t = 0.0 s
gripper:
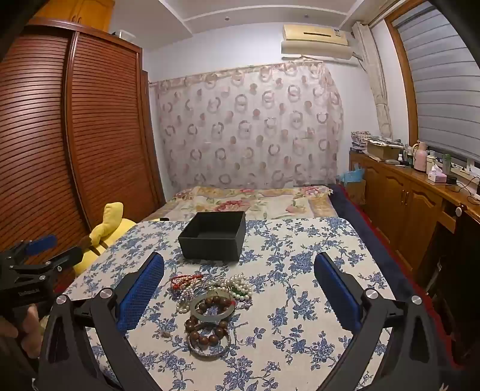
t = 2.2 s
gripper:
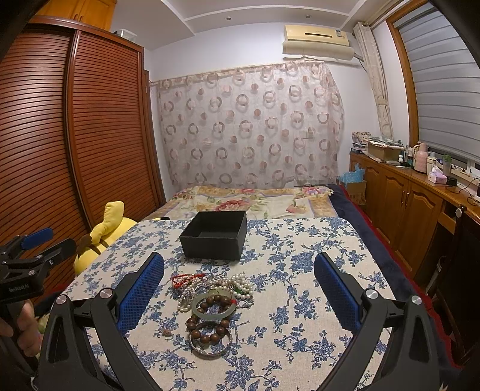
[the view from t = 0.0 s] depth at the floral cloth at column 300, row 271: 0.32 meters.
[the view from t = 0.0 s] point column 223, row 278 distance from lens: 0.33 meters.
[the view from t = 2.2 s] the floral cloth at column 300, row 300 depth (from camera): 0.26 meters.
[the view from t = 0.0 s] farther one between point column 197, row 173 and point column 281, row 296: Point column 197, row 173.
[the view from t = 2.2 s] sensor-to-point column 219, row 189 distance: 1.65 meters.
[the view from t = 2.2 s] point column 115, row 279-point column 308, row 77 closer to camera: Point column 115, row 279.
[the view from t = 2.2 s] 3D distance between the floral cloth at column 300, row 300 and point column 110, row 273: 0.42 meters.
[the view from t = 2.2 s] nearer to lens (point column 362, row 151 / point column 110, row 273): Point column 110, row 273.
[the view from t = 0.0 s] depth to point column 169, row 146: 2.26 meters.
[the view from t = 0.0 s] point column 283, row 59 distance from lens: 1.68 meters.
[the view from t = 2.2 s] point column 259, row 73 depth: 1.79 meters.
